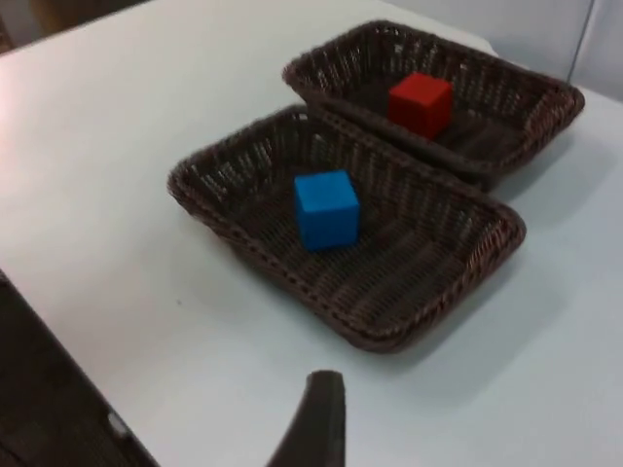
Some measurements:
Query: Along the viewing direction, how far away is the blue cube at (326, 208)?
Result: 513 mm
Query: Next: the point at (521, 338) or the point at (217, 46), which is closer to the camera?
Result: the point at (521, 338)
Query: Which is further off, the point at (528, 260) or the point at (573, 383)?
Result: the point at (528, 260)
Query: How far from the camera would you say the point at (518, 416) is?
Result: 439 mm
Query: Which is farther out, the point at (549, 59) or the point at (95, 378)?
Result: the point at (549, 59)
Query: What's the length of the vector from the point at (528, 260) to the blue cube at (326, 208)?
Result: 196 mm
